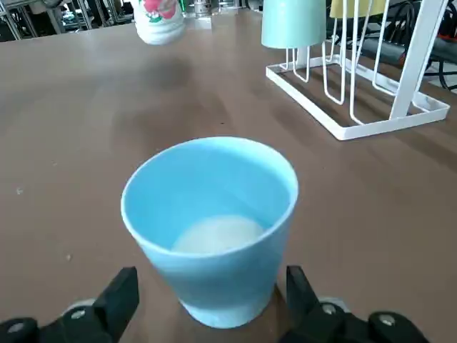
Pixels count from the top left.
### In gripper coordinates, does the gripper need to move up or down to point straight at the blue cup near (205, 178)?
up

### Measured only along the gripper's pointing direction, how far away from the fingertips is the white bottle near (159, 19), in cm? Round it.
21 centimeters

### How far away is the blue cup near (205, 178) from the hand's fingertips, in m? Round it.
0.05 meters

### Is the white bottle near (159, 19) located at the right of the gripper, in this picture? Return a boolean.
false

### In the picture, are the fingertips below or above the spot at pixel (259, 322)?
above

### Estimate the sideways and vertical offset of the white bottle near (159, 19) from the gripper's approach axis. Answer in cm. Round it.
8 centimeters to the left; 22 centimeters up

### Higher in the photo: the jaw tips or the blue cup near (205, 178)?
the blue cup near (205, 178)

